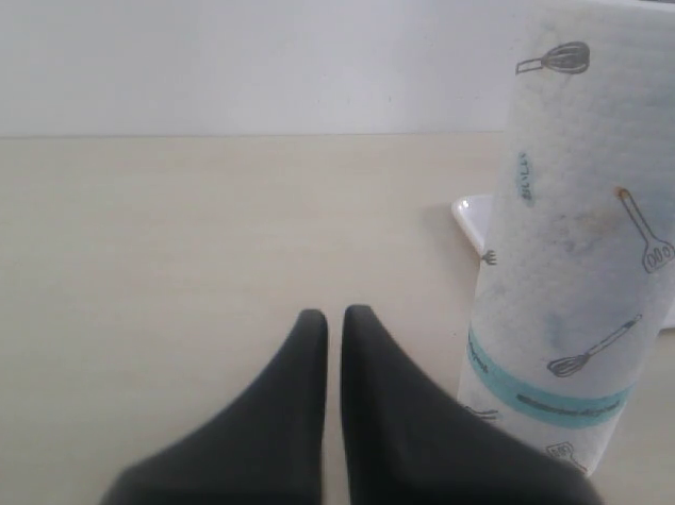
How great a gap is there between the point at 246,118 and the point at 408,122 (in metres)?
0.205

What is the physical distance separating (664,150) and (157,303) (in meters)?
0.338

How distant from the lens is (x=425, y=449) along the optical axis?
64 mm

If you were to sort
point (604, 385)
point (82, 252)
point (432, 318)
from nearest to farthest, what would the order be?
point (604, 385) → point (432, 318) → point (82, 252)

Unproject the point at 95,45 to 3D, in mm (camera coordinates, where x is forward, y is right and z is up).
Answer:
(577, -269, 231)

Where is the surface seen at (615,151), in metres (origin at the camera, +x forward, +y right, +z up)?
(0.174, 0.092, 0.033)

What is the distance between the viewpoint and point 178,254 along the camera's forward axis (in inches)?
17.61

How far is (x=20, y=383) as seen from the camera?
0.333m

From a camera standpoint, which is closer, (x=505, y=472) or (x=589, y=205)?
(x=505, y=472)

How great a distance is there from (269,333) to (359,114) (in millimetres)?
371

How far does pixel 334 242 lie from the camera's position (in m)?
0.466

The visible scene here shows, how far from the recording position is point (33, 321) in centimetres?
37.8

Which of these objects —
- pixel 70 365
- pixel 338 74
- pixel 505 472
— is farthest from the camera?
pixel 338 74

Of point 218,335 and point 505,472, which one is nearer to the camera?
point 505,472

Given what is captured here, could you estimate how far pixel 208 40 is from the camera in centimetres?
58.5

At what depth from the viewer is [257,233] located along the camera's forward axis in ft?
1.561

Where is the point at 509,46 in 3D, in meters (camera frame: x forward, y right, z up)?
(0.620, 0.205, 0.246)

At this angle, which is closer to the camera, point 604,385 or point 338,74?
point 604,385

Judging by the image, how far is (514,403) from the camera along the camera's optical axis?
0.257 meters

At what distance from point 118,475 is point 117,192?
0.321 m

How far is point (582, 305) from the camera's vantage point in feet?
0.692

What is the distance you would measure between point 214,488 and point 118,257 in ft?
1.395
